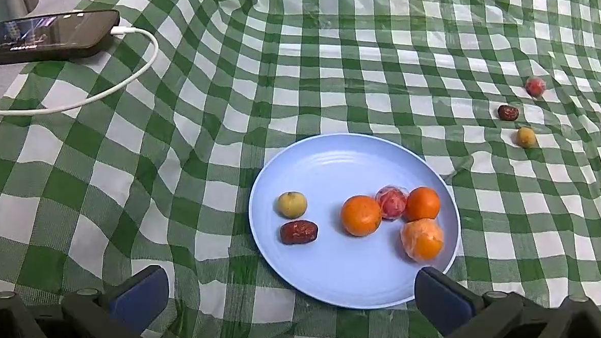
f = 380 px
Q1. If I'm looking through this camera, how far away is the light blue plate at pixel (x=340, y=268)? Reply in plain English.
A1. The light blue plate at pixel (x=340, y=268) appears at a camera distance of 32.6 centimeters.

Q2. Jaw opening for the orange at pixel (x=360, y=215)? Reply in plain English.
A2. To fit around the orange at pixel (x=360, y=215), the fingers should spread 3.7 centimeters.

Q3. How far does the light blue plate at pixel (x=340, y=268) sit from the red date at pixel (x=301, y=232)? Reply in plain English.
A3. The distance of the red date at pixel (x=301, y=232) from the light blue plate at pixel (x=340, y=268) is about 4.8 centimeters.

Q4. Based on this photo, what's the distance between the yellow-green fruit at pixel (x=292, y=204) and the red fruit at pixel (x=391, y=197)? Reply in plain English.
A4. Measured point to point, the yellow-green fruit at pixel (x=292, y=204) and the red fruit at pixel (x=391, y=197) are 9.3 centimeters apart.

